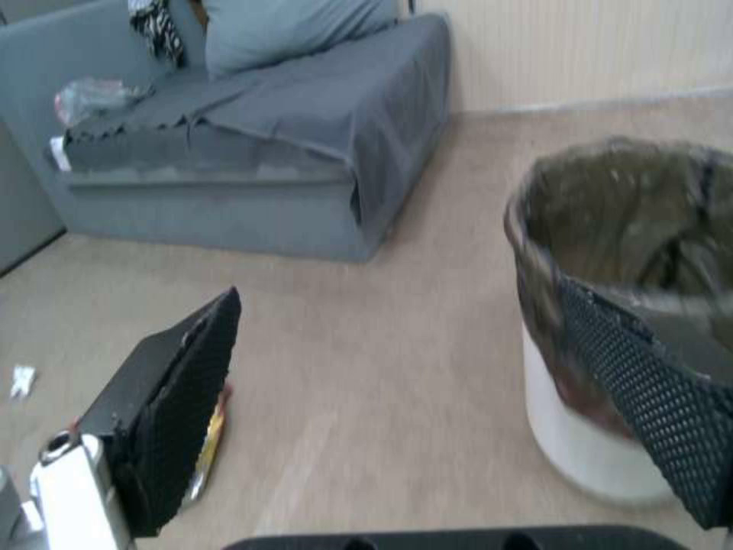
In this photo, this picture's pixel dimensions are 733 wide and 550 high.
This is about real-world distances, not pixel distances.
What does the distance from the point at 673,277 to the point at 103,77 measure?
1.74 m

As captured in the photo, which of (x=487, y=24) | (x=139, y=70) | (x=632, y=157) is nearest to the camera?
(x=632, y=157)

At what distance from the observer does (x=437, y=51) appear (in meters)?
1.09

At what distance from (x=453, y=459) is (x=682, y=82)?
3.933 feet

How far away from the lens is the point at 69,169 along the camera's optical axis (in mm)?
1184

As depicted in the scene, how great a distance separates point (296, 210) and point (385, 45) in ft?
1.47

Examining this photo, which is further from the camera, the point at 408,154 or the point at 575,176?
the point at 408,154

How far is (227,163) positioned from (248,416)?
1.521 ft

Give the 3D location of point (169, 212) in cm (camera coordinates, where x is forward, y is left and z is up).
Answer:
(112.1, 58.6, 15.9)

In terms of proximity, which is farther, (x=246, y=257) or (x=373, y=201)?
(x=246, y=257)

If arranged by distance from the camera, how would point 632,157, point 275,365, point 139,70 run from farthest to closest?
1. point 139,70
2. point 275,365
3. point 632,157

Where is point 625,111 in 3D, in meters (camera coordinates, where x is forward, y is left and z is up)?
(1.137, -0.811, 0.399)

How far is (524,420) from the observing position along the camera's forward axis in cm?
53.3

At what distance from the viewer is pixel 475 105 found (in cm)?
136.4

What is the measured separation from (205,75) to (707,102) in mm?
1585

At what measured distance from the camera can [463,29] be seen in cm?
126.2

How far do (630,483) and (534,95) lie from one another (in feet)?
3.67

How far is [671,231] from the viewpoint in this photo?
43.2 centimetres

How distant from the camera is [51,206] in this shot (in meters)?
1.39

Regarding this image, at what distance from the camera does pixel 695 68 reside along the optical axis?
107.4cm

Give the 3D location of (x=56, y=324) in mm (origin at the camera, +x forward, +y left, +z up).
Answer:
(986, 814, -81)

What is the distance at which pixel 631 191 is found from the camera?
45.1 cm

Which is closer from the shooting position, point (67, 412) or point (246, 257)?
point (67, 412)
